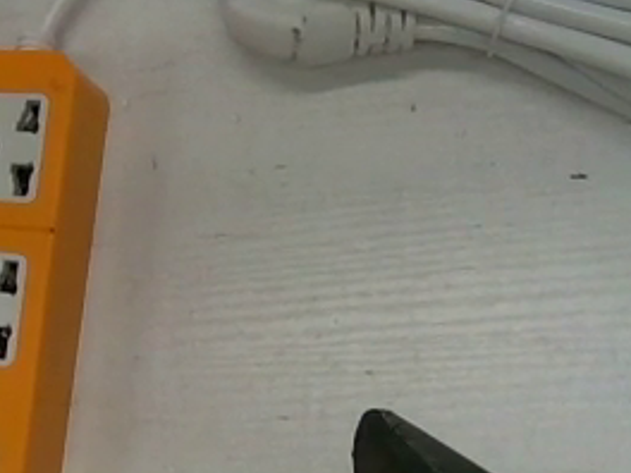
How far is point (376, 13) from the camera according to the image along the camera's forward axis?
0.901ft

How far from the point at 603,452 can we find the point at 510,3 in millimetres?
125

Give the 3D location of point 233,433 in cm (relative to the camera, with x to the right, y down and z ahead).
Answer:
(-2.5, 6.0, 28.4)

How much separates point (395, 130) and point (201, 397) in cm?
10.1

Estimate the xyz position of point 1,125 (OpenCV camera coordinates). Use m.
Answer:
(-0.095, -0.034, 0.278)

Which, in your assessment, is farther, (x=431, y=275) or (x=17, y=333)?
(x=431, y=275)

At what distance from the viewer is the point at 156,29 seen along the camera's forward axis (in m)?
0.312

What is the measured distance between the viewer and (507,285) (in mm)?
286

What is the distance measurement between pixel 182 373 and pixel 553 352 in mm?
109

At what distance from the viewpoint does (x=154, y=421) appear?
0.287 meters

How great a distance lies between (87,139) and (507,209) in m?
0.129

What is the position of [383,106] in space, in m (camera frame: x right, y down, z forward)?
(0.020, -0.039, 0.300)

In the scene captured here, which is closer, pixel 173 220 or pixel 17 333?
pixel 17 333

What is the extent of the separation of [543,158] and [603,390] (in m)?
0.069

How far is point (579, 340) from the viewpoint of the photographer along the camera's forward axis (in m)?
0.281

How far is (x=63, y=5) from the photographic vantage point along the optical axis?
306mm

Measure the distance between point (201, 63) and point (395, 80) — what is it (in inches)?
2.42

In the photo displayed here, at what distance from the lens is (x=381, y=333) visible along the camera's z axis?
11.26 inches

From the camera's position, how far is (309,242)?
0.963ft

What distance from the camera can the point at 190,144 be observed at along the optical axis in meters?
0.303

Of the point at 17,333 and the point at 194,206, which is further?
the point at 194,206
